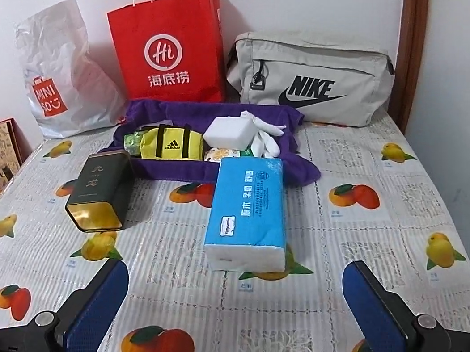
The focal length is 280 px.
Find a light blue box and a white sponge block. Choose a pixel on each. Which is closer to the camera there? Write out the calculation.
Light blue box: pixel (246, 225), depth ≈ 30.0 cm
White sponge block: pixel (226, 132), depth ≈ 45.5 cm
Comparison: 30.0 < 45.5
Closer: light blue box
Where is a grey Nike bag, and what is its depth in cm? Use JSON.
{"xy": [338, 80], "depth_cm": 50.6}
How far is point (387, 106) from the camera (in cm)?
67.1
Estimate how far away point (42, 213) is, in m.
0.410
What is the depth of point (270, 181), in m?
0.350
